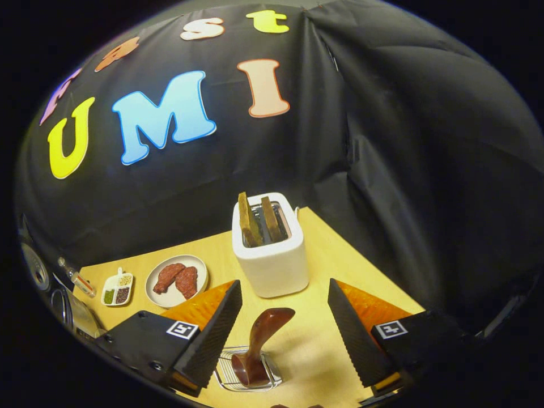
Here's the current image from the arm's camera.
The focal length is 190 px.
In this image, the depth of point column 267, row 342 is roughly 0.240 m.
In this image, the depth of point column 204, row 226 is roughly 0.668 m.
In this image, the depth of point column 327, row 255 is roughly 0.431 m.
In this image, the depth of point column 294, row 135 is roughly 0.705 m.
